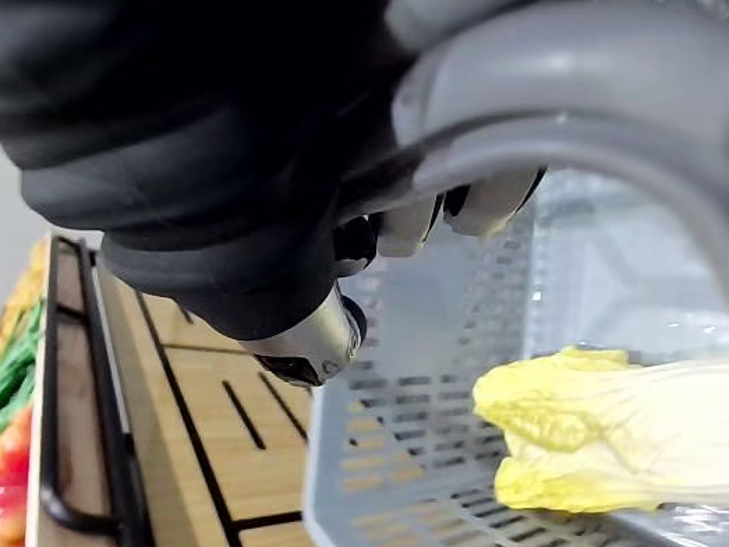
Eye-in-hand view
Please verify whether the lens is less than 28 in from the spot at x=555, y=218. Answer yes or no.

yes

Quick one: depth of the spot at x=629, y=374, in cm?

I'd say 26.5 cm.

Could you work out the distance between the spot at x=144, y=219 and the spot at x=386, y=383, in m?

Estimated: 0.262 m.

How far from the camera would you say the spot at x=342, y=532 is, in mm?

Approximately 251 mm.

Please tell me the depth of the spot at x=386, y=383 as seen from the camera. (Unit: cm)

Looks like 30.1 cm.

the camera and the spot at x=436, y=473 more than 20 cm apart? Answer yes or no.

yes

